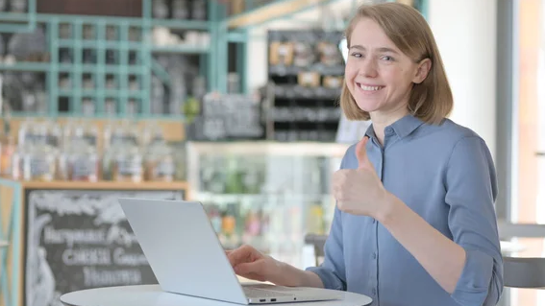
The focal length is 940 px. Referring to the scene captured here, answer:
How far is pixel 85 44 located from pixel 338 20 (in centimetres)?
409

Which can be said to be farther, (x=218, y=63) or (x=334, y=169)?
(x=218, y=63)

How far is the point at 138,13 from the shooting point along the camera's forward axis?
39.1 feet

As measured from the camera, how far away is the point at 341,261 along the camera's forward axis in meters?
2.07

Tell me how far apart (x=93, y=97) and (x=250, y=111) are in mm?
5878

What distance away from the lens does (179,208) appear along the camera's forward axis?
60.9 inches

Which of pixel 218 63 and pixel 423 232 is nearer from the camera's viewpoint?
pixel 423 232

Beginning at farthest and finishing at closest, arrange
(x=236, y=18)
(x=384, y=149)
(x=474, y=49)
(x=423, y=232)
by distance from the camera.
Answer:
(x=236, y=18) > (x=474, y=49) > (x=384, y=149) > (x=423, y=232)

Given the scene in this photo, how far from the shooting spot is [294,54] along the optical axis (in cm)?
635

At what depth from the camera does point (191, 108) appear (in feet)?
24.9

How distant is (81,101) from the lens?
38.1ft

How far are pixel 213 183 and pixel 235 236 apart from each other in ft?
1.16

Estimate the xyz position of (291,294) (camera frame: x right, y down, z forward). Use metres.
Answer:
(0.03, 0.25, 1.69)

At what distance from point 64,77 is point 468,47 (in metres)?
6.63

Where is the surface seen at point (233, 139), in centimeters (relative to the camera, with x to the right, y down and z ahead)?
(-25, -9, 608)

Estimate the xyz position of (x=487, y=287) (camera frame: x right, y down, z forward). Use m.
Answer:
(0.37, 0.23, 1.63)

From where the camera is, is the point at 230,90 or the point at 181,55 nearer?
the point at 230,90

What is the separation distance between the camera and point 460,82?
6334 millimetres

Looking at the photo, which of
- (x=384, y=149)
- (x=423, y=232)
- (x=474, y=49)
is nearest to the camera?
(x=423, y=232)

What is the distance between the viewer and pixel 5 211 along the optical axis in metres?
5.48

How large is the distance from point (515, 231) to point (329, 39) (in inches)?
138

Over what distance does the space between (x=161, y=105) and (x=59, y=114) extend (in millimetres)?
1249

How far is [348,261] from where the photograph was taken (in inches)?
77.4
